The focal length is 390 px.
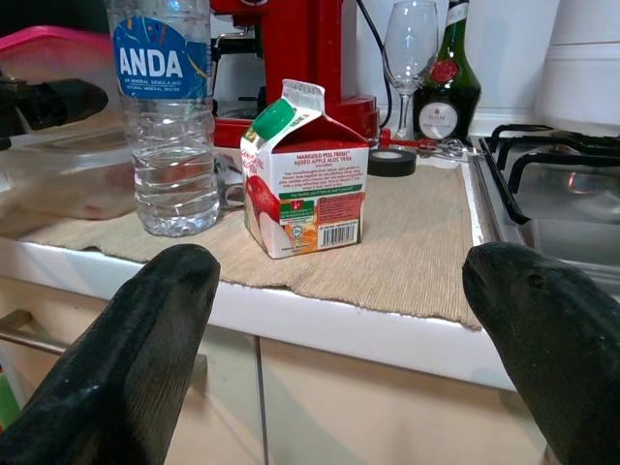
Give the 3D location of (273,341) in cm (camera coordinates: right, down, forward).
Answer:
(-2.1, 7.7, 26.1)

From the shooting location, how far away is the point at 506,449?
233 millimetres

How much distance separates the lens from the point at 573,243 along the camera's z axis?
24.9 centimetres

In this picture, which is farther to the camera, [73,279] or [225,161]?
[225,161]

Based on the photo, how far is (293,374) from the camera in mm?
269

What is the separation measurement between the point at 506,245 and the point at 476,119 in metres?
0.620

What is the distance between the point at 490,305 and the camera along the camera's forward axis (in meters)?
0.089

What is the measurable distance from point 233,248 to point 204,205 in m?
0.046

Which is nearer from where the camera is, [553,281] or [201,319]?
[553,281]

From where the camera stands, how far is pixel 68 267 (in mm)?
281

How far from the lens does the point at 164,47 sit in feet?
0.773

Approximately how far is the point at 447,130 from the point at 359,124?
135 millimetres

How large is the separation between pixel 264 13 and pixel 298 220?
37.4 cm

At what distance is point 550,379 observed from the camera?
2.74 inches

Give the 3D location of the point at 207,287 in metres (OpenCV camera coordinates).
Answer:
(-0.023, 0.014, 0.093)

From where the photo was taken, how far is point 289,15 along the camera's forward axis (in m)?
0.494

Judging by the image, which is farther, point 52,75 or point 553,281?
point 52,75

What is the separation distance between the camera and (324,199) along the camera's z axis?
0.827ft

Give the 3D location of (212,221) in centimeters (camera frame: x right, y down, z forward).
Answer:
(-7.3, -0.5, 30.6)

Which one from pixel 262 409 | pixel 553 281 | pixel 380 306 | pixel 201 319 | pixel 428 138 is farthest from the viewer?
pixel 428 138

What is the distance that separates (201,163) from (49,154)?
0.121 meters

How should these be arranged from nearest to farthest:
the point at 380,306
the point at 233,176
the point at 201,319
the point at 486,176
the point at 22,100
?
the point at 201,319
the point at 380,306
the point at 22,100
the point at 233,176
the point at 486,176

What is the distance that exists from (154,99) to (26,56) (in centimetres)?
10.9
